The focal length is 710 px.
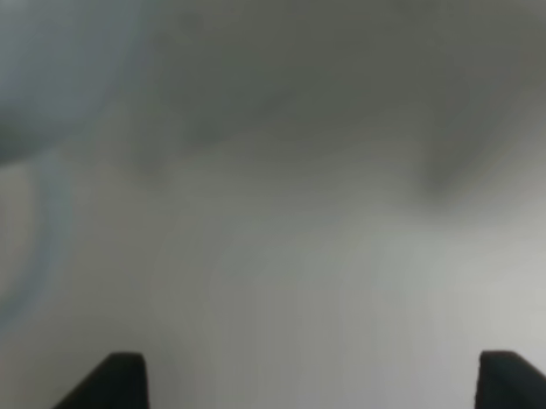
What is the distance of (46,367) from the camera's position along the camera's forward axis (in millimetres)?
206

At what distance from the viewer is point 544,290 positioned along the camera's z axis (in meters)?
0.169

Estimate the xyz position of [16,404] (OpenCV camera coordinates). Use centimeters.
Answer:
(-7.5, 5.9, 21.3)

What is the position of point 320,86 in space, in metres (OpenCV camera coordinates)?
(0.011, -0.028, 0.166)

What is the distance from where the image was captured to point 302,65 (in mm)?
165

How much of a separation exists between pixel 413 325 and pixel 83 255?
0.089 metres

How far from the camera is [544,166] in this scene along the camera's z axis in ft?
0.527

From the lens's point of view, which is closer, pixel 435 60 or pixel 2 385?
pixel 435 60

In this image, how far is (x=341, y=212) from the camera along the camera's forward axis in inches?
6.86

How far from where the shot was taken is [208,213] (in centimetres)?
18.2

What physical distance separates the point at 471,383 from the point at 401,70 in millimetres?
82

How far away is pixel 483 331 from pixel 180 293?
3.11 inches

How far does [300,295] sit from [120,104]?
0.217 feet

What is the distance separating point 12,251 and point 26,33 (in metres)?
0.059

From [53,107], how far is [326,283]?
8.2 cm

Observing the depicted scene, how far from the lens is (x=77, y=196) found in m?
0.188

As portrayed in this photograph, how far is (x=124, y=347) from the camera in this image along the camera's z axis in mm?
199

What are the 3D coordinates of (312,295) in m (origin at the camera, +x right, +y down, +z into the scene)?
(0.010, 0.024, 0.182)

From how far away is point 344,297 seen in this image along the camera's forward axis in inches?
7.11
